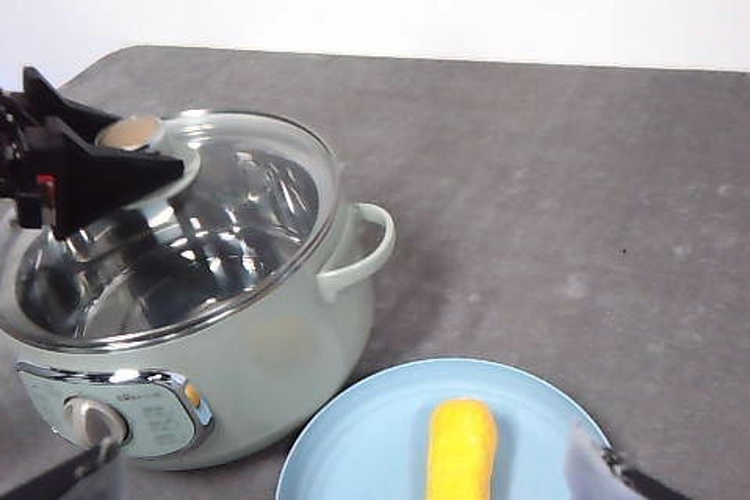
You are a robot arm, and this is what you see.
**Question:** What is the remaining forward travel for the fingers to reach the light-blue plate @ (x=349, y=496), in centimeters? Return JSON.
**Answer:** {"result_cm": 25.0}

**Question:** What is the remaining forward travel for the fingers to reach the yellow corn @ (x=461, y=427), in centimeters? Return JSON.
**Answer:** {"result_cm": 24.6}

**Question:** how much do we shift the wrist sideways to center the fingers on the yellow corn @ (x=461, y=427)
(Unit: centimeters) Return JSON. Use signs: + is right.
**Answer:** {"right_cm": 6.5}

